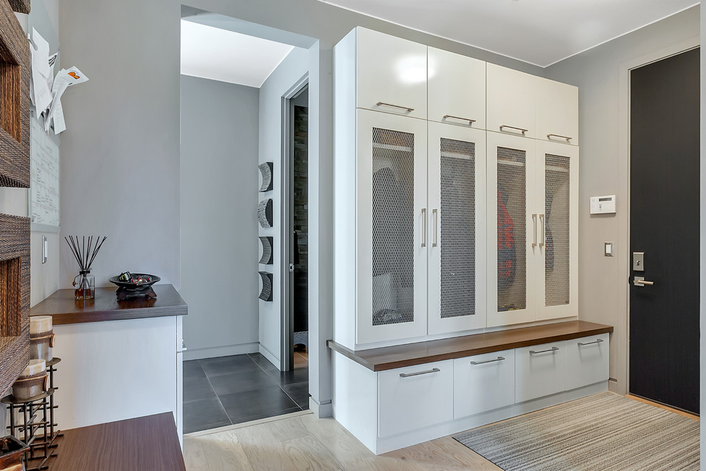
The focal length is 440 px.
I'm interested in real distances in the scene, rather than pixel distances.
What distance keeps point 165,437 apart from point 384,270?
1540mm

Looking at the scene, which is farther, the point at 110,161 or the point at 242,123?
the point at 242,123

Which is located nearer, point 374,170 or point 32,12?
point 32,12

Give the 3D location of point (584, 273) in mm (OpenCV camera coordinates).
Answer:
(1759, 290, 3340)

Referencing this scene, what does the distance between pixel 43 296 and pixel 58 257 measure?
1.10 feet

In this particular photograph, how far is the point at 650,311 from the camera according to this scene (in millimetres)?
2938

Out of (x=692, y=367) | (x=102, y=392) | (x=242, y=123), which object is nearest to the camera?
(x=102, y=392)

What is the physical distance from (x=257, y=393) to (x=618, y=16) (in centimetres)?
352

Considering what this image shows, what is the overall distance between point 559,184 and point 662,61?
981mm

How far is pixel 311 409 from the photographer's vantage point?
2.84m

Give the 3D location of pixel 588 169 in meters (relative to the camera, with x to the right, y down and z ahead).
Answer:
(1.77, -0.50, 3.30)

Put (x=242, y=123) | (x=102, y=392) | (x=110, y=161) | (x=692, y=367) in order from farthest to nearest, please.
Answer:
(x=242, y=123)
(x=692, y=367)
(x=110, y=161)
(x=102, y=392)

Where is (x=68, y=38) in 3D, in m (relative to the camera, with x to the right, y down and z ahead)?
(-1.39, -0.96, 2.14)

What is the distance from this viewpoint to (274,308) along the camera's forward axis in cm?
378

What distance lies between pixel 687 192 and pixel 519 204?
38.8 inches

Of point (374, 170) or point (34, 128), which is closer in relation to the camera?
point (34, 128)

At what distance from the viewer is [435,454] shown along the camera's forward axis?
2.27 m

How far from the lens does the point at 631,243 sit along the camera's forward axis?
3033 mm

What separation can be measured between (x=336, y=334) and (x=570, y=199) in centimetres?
201

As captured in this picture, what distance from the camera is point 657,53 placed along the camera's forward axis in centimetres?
289

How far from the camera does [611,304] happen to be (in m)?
3.16

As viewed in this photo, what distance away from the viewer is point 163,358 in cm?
155

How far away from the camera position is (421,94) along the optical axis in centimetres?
262
